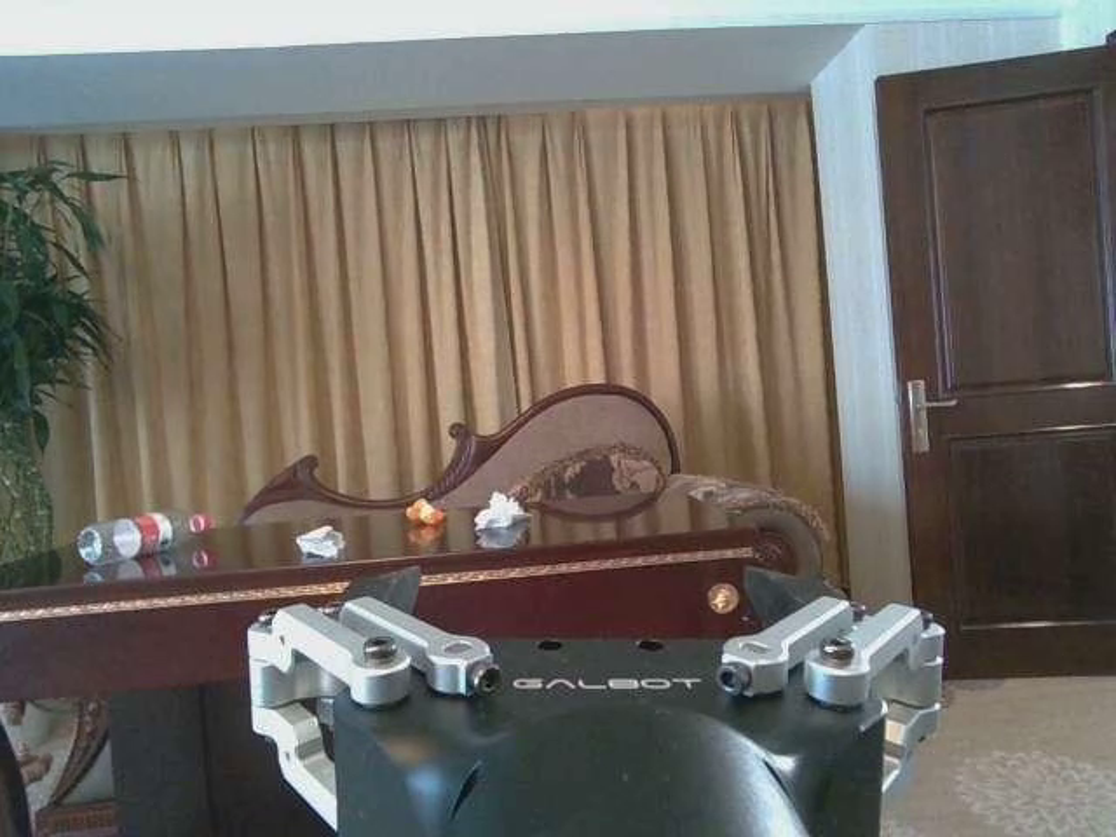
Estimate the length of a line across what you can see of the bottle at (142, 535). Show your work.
Actual size ≈ 21.0 cm
Edge pixels: (77, 547), (211, 523)
Size in the image = √((211 - 77)² + (547 - 523)²) = 136 px
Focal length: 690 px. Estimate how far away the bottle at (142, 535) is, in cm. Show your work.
Depth = focal length × actual size / size in the image = 690 × 21.0 / 136 = 106.5 cm
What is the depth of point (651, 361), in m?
3.178
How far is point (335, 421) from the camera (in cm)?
305.4
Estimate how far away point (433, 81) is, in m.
2.632
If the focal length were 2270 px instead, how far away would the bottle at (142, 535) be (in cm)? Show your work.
Depth = focal length × actual size / size in the image = 2270 × 21.0 / 136 = 350.5 cm
